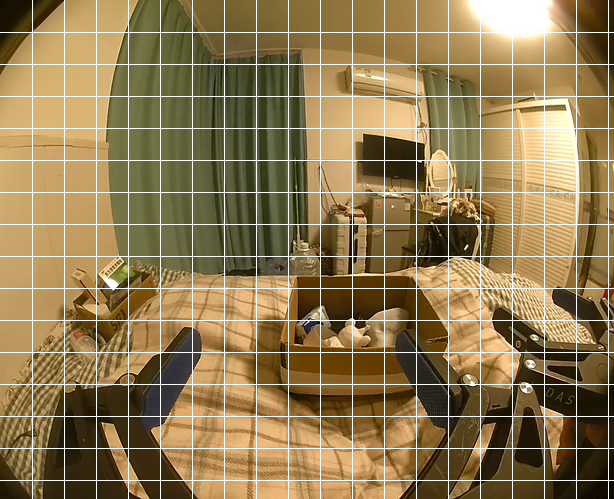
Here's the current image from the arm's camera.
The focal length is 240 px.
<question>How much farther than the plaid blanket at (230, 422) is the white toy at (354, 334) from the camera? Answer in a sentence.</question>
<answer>Along the optical axis, the white toy at (354, 334) lies beyond the plaid blanket at (230, 422) by 5.2 in.</answer>
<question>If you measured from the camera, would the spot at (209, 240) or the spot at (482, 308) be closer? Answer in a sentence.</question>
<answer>For the spot at (209, 240) versus the spot at (482, 308), closer to the camera is the spot at (482, 308).</answer>
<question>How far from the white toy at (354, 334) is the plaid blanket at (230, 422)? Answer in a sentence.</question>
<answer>The straight-line distance between the plaid blanket at (230, 422) and the white toy at (354, 334) is 8.5 in.</answer>
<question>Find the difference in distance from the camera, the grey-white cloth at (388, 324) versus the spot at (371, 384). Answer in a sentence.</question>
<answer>The distance from the camera to the grey-white cloth at (388, 324) exceeds that to the spot at (371, 384) by 4.0 in.</answer>
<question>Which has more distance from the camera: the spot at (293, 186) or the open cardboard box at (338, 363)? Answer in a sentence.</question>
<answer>Given the open cardboard box at (338, 363) and the spot at (293, 186), the farther one from the lens is the spot at (293, 186).</answer>
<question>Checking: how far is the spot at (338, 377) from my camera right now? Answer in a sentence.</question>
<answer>The z-distance from the camera to the spot at (338, 377) is 10.4 in.</answer>
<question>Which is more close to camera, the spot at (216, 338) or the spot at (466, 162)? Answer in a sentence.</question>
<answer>For the spot at (216, 338) versus the spot at (466, 162), closer to the camera is the spot at (216, 338).</answer>
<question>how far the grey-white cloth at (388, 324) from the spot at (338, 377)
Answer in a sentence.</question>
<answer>The segment joining the grey-white cloth at (388, 324) and the spot at (338, 377) has a length of 5.9 in.</answer>
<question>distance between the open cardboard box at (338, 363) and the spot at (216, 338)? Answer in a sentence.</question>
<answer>The spot at (216, 338) lies at a distance from the open cardboard box at (338, 363) of about 7.3 in.</answer>
